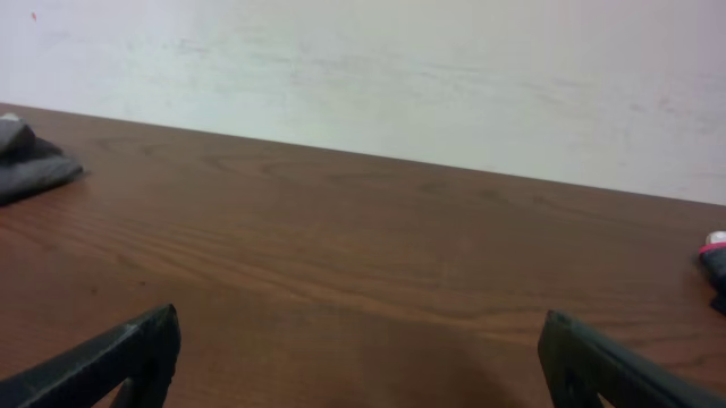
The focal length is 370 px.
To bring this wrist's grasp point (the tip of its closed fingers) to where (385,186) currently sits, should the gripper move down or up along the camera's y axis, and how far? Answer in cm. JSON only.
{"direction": "up", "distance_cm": 5.8}

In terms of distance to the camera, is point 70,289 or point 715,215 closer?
point 70,289

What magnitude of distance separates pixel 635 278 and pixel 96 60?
86.9cm

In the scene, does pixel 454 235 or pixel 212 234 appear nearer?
pixel 212 234

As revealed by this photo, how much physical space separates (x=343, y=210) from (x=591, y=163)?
39.3 cm

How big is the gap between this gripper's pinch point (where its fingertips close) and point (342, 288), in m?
0.259

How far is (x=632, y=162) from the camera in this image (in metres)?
0.548

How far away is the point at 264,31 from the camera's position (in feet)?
1.853

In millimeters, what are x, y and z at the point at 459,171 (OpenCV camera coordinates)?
(162, -50, 594)

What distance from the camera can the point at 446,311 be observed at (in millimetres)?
334

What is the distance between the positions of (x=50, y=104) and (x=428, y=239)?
2.541 ft

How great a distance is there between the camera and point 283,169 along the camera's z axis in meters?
0.558

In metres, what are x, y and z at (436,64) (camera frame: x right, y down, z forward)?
(0.112, -0.203, 0.538)

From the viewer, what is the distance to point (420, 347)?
11.71 inches

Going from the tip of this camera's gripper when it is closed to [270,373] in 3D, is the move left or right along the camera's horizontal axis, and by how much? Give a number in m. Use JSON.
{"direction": "left", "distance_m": 0.065}

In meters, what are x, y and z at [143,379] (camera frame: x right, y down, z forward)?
(-0.049, 0.040, 0.083)

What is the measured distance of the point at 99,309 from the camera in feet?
1.003

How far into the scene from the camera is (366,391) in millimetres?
261

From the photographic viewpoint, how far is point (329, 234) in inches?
16.70

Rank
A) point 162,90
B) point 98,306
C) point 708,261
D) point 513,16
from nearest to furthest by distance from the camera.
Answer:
1. point 98,306
2. point 708,261
3. point 513,16
4. point 162,90

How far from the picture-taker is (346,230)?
431 millimetres

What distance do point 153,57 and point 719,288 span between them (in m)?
0.834

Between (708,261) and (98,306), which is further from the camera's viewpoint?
(708,261)

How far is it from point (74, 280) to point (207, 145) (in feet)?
1.072

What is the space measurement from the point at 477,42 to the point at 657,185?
35.4cm

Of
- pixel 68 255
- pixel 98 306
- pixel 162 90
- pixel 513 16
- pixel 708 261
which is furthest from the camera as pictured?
pixel 162 90

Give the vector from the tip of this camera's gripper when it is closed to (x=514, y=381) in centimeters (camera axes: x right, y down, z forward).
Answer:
(11.7, 10.1, 18.1)
